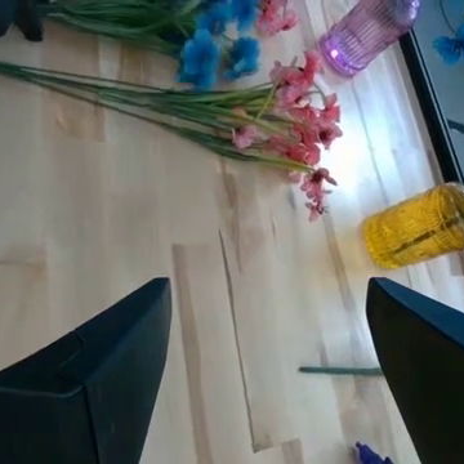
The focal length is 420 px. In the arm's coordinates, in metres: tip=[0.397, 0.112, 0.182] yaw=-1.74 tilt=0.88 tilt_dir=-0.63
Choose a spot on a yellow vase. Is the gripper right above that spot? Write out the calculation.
Yellow vase: pixel (436, 224)
Spot straight below the gripper: (112, 360)
Offset right in the picture ~ 0.263 m
Offset up in the picture ~ 0.125 m
Picture right, in the arm's axes = (cos(yaw), sin(yaw)) = (cos(-1.74), sin(-1.74)) = (-0.168, -0.986)
Picture up, in the arm's axes = (-sin(yaw), cos(yaw)) = (0.986, -0.168)
Move = offset right * picture right + offset up * picture up = 0.263 * (-0.168, -0.986) + 0.125 * (0.986, -0.168) = (0.079, -0.280) m
Goal = tip + move = (0.397, 0.112) + (0.079, -0.280) = (0.476, -0.168) m
Distance to move = sqrt(0.079**2 + (-0.280)**2) = 0.291 m
Lined up (within 0.02 m)? 0.291 >= 0.02, so no
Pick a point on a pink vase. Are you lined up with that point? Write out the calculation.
Pink vase: pixel (378, 19)
Spot straight below the gripper: (112, 360)
Offset right in the picture ~ 0.229 m
Offset up in the picture ~ 0.362 m
Picture right, in the arm's axes = (cos(yaw), sin(yaw)) = (cos(-1.74), sin(-1.74)) = (-0.168, -0.986)
Picture up, in the arm's axes = (-sin(yaw), cos(yaw)) = (0.986, -0.168)
Move = offset right * picture right + offset up * picture up = 0.229 * (-0.168, -0.986) + 0.362 * (0.986, -0.168) = (0.318, -0.287) m
Goal = tip + move = (0.397, 0.112) + (0.318, -0.287) = (0.715, -0.175) m
Distance to move = sqrt(0.318**2 + (-0.287)**2) = 0.428 m
Lined up (within 0.02 m)? 0.428 >= 0.02, so no
